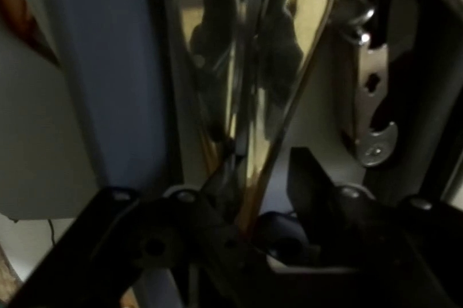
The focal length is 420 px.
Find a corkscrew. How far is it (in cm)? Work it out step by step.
Pixel: (360, 49)
Endpoints: (335, 47), (385, 42)
Span in the image = sqrt((385 - 335)^2 + (47 - 42)^2) = 50 px
Actual span ≈ 1.5 cm
Distance from the camera = focal length * actual span / span in the image = 420 * 1.5 / 50 = 12.6 cm
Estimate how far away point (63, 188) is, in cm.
17.4
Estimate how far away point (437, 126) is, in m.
0.158
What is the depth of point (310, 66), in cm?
13.9
